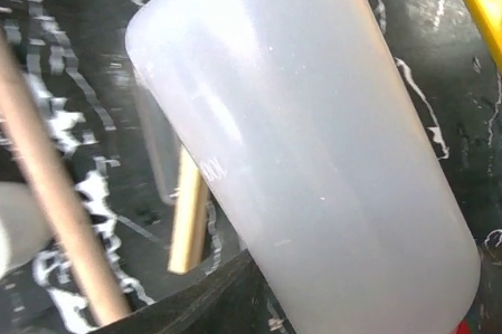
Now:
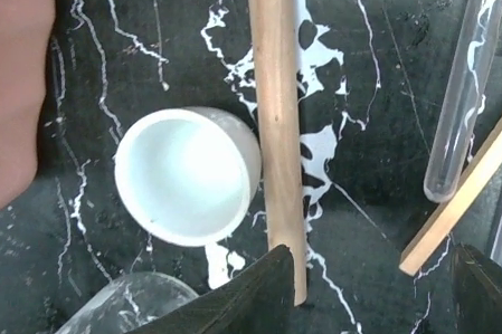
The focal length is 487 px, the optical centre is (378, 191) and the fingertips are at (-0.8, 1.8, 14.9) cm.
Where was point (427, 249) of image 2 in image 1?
[183, 245]
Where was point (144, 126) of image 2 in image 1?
out of view
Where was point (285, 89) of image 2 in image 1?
[39, 151]
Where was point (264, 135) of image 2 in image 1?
[36, 191]
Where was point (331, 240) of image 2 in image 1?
[135, 264]
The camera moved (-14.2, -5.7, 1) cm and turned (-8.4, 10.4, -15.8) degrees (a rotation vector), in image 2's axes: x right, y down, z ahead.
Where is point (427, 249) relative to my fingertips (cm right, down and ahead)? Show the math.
Match in image 1: (183, 245)
Lens distortion: small
Corrected for the turn = (183, 245) rotated by (8.4, -10.4, 15.8) degrees = (73, 102)
Parallax in x = 73 - 427 = -354 px
Pixels from centre = 73 - 378 = -305 px
Depth = (focal length · move right - pixels from centre · move ahead) / parallax = (487 · (-14.2) - (-305) · 1) / (-354) = (-6915.4 - (-305)) / (-354) = -6610.4 / (-354) = 18.7 cm
Right of the camera = (x - centre x) · depth / focal length = (427 - 378) · 18.7 / 487 = 1.9 cm
Down from the camera = (y - centre y) · depth / focal length = (249 - 191) · 18.7 / 487 = 2.2 cm
Offset = (right, down, depth) - fingertips = (1.9, 2.2, 18.7) - (-0.8, 1.8, 14.9) = (2.7, 0.4, 3.8) cm
Would the fingertips close on that exact spot? no
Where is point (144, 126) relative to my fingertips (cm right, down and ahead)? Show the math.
Match in image 1: out of view, so can't triangulate
Depth by eye ≈ 14.9 cm
Right of the camera = (x - centre x) · depth / focal length = (144 - 378) · 14.9 / 487 = -7.2 cm
Down from the camera = (y - centre y) · depth / focal length = (126 - 191) · 14.9 / 487 = -2.0 cm
Offset = (right, down, depth) - fingertips = (-7.2, -2.0, 14.9) - (-0.8, 1.8, 14.9) = (-6.4, -3.8, 0.0) cm
Would the fingertips close on that exact spot? no
